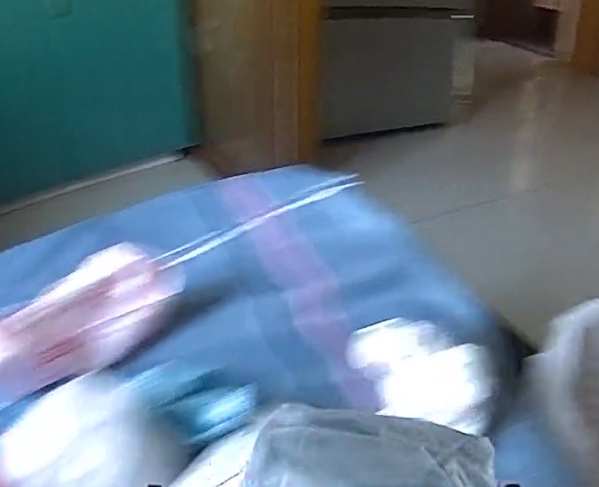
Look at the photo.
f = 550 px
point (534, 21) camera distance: 461 centimetres
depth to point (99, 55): 156 centimetres
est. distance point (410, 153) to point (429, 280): 162 centimetres
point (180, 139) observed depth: 185 centimetres
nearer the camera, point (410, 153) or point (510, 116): point (410, 153)
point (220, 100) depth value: 162 centimetres
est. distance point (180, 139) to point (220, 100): 30 centimetres
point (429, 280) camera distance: 37 centimetres
